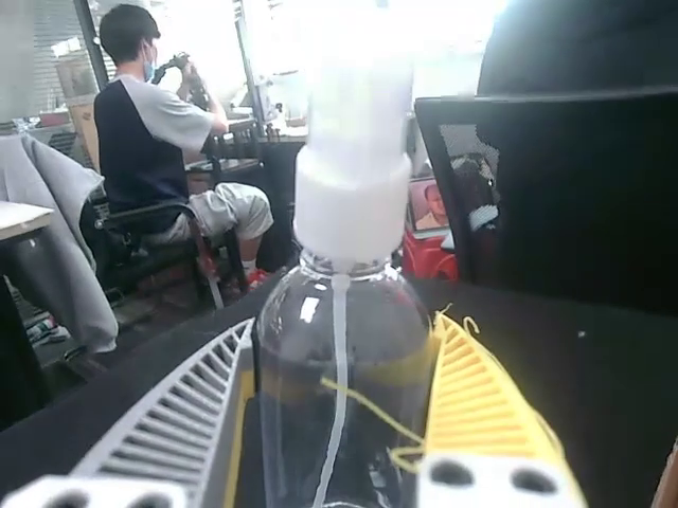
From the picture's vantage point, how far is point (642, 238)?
53.2 centimetres

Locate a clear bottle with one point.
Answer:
(339, 370)

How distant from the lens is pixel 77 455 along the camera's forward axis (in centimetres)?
35.7

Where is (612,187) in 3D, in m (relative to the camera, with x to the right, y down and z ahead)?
(0.307, -0.064, 0.519)

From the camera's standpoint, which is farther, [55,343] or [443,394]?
[55,343]

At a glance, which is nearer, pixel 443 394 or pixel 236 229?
pixel 443 394

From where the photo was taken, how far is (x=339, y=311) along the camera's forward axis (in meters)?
0.101

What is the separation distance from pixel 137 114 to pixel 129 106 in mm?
34

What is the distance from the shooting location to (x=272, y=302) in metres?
0.112

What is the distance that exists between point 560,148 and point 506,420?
0.512 meters

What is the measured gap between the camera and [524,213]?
0.624 metres

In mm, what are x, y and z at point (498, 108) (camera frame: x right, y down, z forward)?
(197, -159, 555)

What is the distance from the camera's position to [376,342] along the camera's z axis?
0.102 meters

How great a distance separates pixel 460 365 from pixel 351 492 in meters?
0.039

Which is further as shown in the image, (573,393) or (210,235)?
(210,235)

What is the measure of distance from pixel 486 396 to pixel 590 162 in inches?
19.89

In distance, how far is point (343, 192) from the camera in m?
0.092

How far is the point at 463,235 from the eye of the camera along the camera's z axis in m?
0.772
